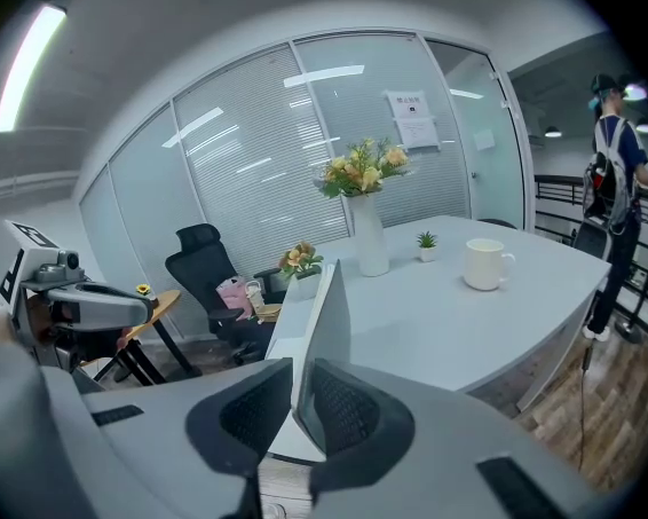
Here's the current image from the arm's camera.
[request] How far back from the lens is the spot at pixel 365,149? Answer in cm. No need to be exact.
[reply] roughly 34 cm
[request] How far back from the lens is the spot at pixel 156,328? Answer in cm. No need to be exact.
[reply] roughly 96 cm
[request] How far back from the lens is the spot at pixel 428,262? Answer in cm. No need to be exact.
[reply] roughly 50 cm
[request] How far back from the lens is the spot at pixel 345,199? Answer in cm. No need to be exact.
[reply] roughly 121 cm
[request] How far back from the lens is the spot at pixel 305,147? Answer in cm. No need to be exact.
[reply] roughly 110 cm
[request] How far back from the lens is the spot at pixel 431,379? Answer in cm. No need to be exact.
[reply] roughly 18 cm
